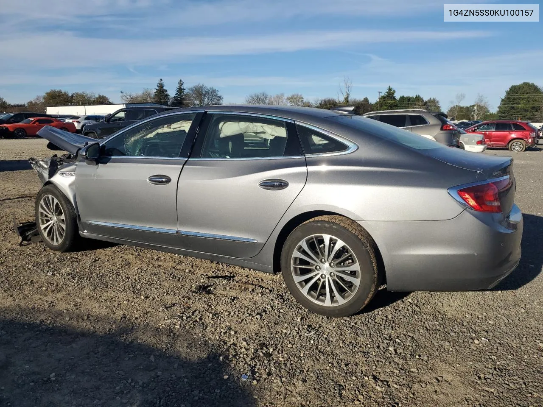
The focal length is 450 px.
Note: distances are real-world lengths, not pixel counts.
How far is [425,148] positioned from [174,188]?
7.05ft

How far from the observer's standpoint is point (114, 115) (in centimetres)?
1911

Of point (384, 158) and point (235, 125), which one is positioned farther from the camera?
point (235, 125)

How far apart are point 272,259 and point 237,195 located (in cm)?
59

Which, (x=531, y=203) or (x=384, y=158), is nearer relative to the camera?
(x=384, y=158)

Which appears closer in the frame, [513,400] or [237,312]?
[513,400]

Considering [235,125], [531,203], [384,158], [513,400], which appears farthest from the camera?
[531,203]

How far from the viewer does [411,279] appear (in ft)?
10.6

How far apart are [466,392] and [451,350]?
0.48 m

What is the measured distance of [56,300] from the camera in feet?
12.3

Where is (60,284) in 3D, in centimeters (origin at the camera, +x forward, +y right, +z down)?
(409, -191, 73)

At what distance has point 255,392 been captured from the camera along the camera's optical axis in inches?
101

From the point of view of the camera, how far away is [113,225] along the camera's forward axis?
4.45 m

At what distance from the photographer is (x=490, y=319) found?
3.43m

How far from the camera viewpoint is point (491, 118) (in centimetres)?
7481

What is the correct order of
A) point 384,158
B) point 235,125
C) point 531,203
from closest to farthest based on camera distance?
point 384,158, point 235,125, point 531,203

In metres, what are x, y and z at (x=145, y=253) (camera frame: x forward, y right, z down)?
(5.01, -1.39, 0.56)

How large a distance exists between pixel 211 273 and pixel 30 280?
1.65 metres

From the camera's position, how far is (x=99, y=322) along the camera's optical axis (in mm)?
3357

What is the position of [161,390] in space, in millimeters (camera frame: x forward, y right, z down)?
(2553, -619, 1058)

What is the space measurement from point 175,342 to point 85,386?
654 mm

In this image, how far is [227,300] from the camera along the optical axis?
3.79 m

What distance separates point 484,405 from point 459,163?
165cm
